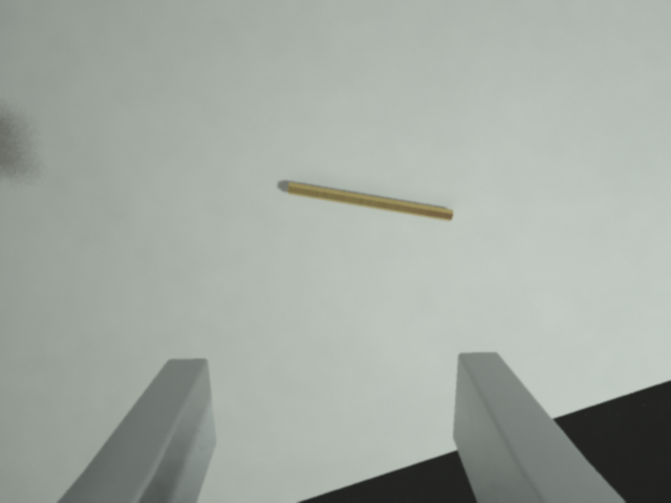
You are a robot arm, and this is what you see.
TCP lateral offset to the driver bit (m; positive means left): -0.017
TCP lateral offset to the spot at (x=213, y=269) (m; positive means left): 0.054
TCP lateral offset to the spot at (x=190, y=21) (m; use signs: + is left): 0.054
TCP lateral offset to the spot at (x=534, y=94) (m; use signs: + is left): -0.082
EE vertical move in image to aim at the driver bit: up
